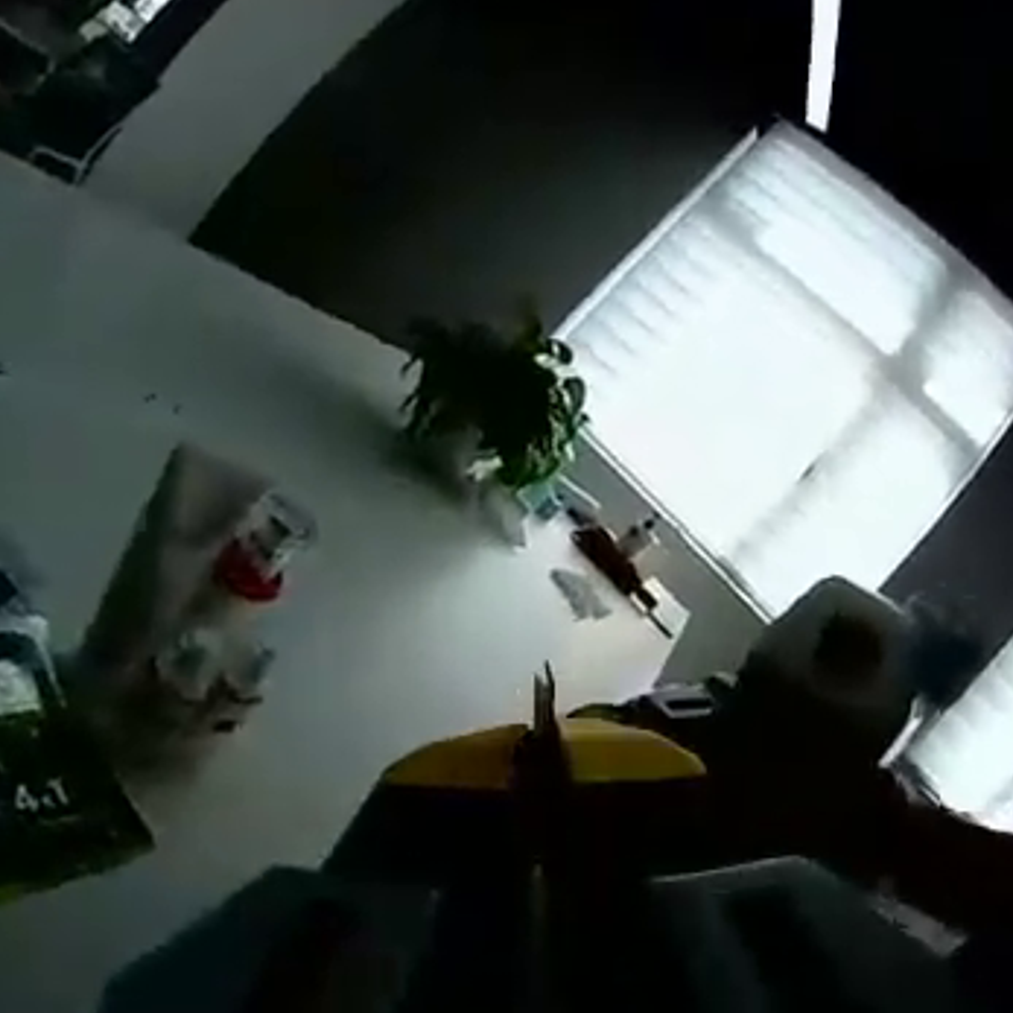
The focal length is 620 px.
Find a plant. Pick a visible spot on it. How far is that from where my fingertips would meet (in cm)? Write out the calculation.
Where the fingertips would meet: at (518, 676), depth ~ 12.4 cm
Plant: at (509, 392), depth ~ 109.3 cm
Ahead = object depth - fingertip depth = 109.3 - 12.4 = 96.9 cm
Right of the fingertips ~ -3.5 cm
Down from the fingertips ~ -13.2 cm
Straight-line distance = sqrt(ahead**2 + right**2 + down**2) = sqrt(96.9**2 + (-3.5)**2 + (-13.2)**2) = 97.9 cm
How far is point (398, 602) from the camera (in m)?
0.670
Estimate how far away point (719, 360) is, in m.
2.528
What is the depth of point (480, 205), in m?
2.891
